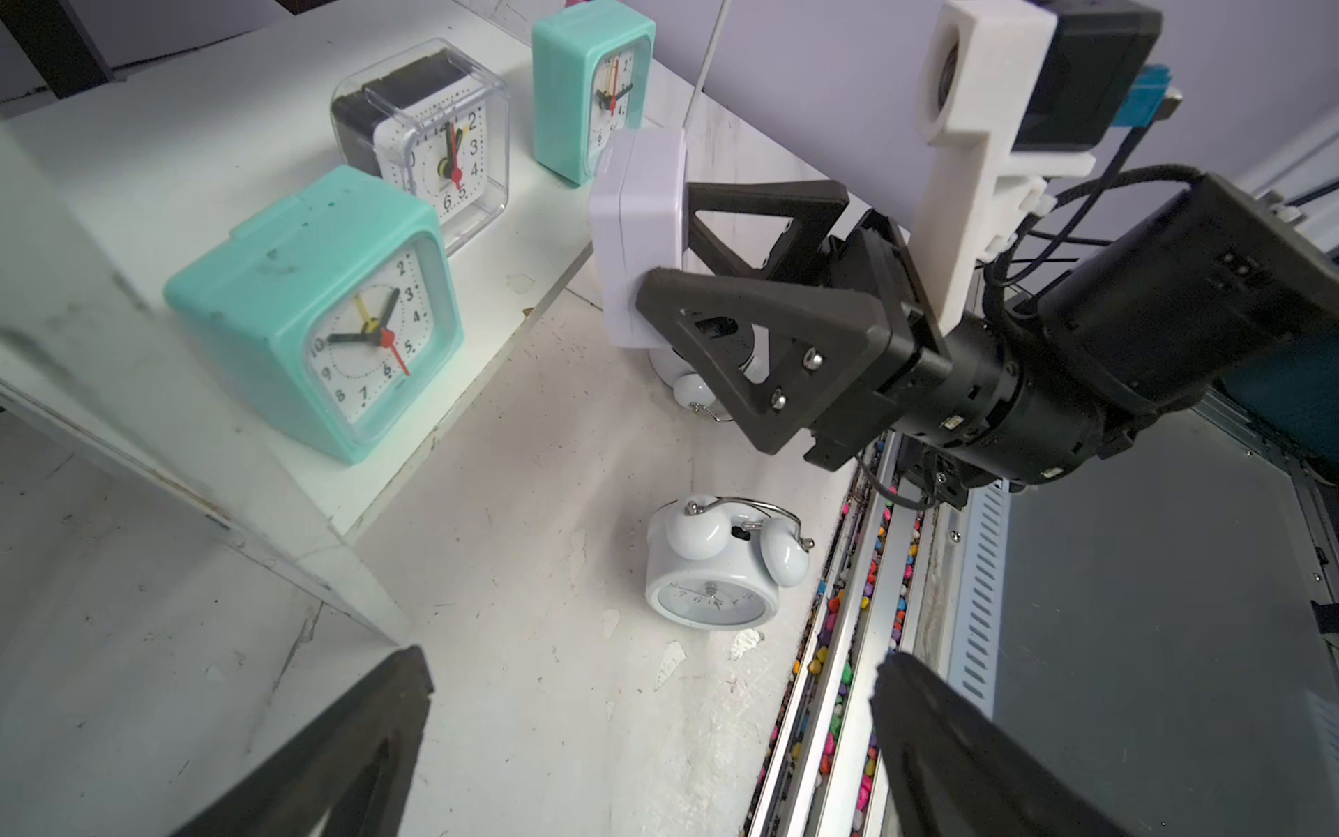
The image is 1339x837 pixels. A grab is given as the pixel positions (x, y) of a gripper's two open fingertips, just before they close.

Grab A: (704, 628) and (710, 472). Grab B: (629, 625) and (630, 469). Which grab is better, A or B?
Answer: A

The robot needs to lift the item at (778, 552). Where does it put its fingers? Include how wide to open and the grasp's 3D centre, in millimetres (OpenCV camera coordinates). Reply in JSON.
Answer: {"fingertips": [[717, 473], [725, 634]], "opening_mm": 88, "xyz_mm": [36, 73, 274]}

